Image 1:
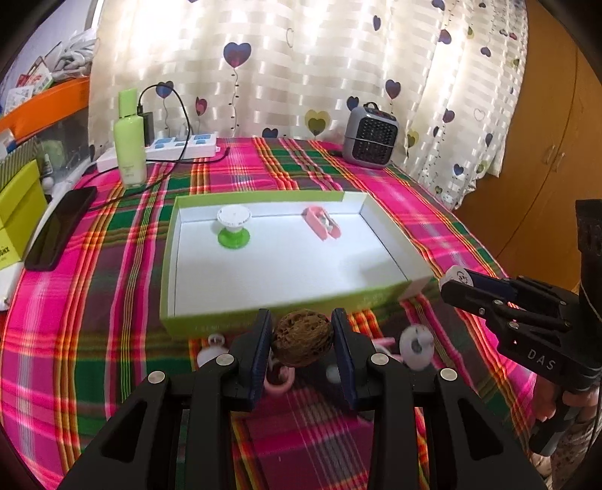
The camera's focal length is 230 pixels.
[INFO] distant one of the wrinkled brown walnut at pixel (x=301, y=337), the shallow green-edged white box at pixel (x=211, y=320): shallow green-edged white box
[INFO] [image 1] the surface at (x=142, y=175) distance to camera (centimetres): 27.7
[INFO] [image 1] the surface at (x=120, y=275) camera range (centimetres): 17.3
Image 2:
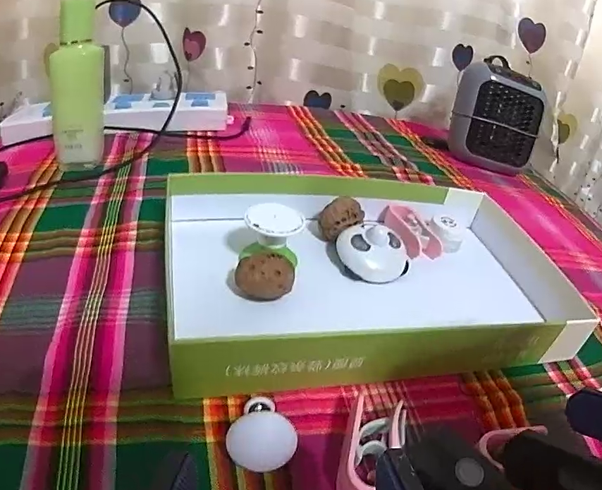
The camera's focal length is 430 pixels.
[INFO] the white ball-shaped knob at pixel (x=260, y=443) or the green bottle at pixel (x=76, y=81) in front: white ball-shaped knob
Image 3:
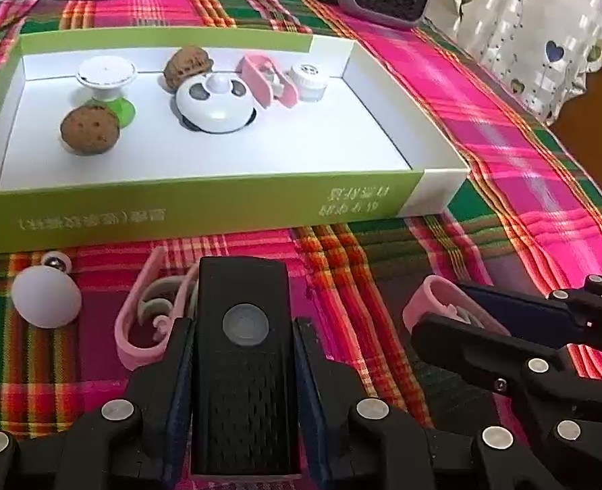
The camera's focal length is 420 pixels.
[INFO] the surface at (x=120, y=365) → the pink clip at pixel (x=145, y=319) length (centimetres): 1.9
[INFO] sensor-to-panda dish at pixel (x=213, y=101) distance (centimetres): 21.6
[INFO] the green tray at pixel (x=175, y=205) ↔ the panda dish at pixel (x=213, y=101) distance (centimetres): 8.6
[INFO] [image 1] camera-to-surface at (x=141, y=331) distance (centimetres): 14.5
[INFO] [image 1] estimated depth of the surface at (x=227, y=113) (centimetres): 45.2
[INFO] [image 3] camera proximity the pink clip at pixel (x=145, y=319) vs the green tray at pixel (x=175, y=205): pink clip
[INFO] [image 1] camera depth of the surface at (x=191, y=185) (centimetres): 29.7
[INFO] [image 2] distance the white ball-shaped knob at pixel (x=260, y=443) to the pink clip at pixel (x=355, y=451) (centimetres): 3.6
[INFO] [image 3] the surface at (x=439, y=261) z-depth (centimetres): 20.8
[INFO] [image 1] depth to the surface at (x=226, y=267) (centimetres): 20.7
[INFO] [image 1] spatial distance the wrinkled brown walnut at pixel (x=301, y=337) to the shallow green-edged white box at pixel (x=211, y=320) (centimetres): 7.2
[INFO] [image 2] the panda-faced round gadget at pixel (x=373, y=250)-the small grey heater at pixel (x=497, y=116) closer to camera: panda-faced round gadget
